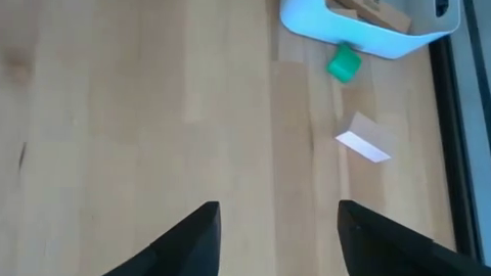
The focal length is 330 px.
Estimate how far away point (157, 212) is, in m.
0.322
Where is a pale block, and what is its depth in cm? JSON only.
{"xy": [363, 145], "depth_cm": 37.9}
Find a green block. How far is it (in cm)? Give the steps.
Location: (344, 64)
Edge pixels: (333, 77), (354, 50)
Span in pixels = √((354 - 333)² + (77 - 50)²) = 34 px
Real span ≈ 4.0 cm
Depth = focal length · real span / span in pixels = 330 · 4.0 / 34 = 38.8 cm
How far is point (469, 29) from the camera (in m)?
1.687
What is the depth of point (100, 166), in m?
0.314
